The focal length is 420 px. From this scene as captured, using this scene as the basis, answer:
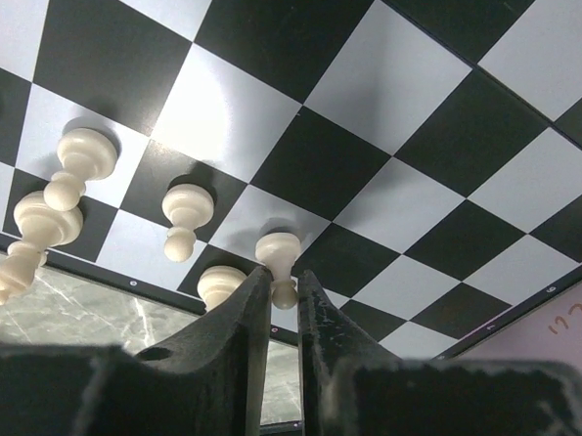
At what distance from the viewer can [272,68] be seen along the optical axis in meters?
0.108

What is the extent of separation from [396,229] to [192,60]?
0.085 meters

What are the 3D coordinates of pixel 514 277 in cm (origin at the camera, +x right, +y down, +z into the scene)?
(8.8, 2.3, 16.4)

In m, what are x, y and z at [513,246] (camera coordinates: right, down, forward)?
(0.081, 0.011, 0.151)

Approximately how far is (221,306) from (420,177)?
7.2 cm

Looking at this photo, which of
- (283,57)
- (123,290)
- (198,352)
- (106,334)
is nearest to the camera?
(198,352)

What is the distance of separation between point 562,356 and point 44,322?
244mm

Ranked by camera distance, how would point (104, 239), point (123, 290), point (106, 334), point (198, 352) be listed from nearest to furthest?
1. point (198, 352)
2. point (104, 239)
3. point (123, 290)
4. point (106, 334)

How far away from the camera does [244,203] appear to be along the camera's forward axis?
5.44 inches

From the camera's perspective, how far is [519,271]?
0.161 metres

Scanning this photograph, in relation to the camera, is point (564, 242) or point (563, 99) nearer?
point (563, 99)

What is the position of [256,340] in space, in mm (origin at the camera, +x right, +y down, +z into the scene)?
(-8, 29, 101)

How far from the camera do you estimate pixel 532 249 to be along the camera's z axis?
0.153 m

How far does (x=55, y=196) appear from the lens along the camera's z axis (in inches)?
4.19

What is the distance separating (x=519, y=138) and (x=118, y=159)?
118mm

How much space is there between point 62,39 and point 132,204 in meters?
0.053

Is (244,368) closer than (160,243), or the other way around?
(244,368)

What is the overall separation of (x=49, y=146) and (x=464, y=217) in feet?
0.432

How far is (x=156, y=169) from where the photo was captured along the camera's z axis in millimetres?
129

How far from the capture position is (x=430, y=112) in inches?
4.55

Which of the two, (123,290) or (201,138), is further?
(123,290)

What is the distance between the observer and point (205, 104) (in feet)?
0.375

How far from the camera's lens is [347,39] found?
10.2 centimetres
